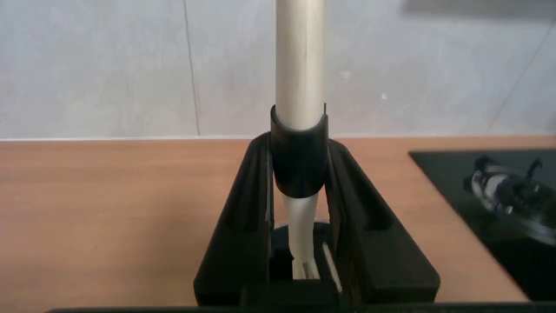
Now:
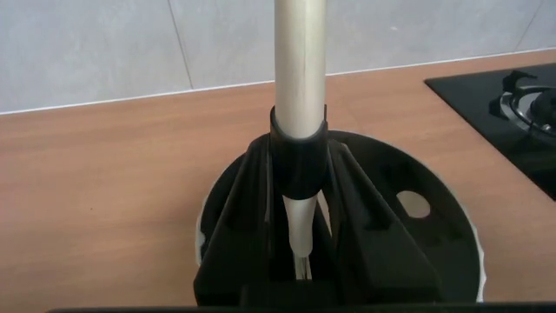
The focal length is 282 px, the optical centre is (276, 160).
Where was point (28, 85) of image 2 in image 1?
[44, 114]
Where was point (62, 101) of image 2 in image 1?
[74, 131]
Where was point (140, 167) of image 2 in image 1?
[144, 209]
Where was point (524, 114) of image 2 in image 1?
[491, 194]
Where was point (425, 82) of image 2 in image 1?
[409, 153]
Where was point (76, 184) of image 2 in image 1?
[81, 221]
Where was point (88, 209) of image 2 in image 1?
[91, 248]
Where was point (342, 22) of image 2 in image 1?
[341, 94]
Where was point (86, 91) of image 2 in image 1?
[98, 125]
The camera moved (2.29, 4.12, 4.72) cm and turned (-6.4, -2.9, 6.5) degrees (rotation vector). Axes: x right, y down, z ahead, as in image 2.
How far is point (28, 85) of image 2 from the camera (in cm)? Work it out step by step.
Match in image 1: (44, 114)
Lens distortion: small
Corrected for the turn = (44, 114) rotated by (6.4, 2.9, -6.5) degrees = (58, 109)
Parallax in x = 58 - 28 = 30 px
Pixels from centre = 58 - 276 = -218 px
Depth = (focal length * move right - pixels from centre * move ahead) / parallax = (282 * 2.29 - (-218) * 4.72) / 30 = (645.78 - (-1028.96)) / 30 = 1674.74 / 30 = 55.8 cm
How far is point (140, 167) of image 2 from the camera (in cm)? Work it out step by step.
Match in image 1: (144, 209)
Lens distortion: small
Corrected for the turn = (144, 209) rotated by (6.4, 2.9, -6.5) degrees = (167, 190)
Parallax in x = 167 - 140 = 27 px
Pixels from centre = 167 - 276 = -109 px
Depth = (focal length * move right - pixels from centre * move ahead) / parallax = (282 * 2.29 - (-109) * 4.72) / 27 = (645.78 - (-514.48)) / 27 = 1160.26 / 27 = 43.0 cm
